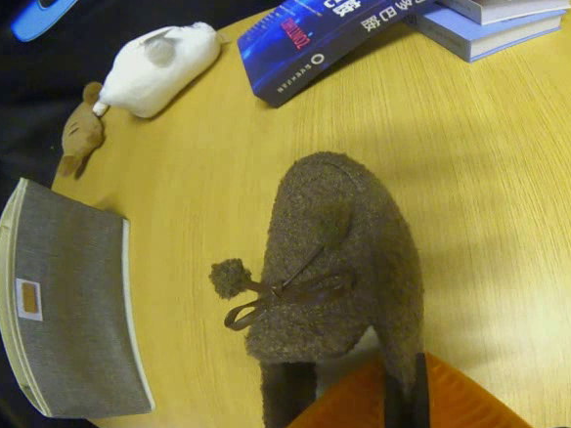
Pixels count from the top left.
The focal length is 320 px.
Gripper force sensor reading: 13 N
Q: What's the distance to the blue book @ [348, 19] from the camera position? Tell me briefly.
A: 10.0 inches.
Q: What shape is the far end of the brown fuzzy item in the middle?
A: The far end of the brown fuzzy item is rounded.
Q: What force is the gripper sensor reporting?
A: The gripper force sensor is reporting 13 N.
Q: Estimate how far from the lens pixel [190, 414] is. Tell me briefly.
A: About 10.7 inches from the camera.
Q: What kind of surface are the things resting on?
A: They are resting on a light wood-grain tabletop.
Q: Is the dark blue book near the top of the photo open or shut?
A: The dark blue book is shut.
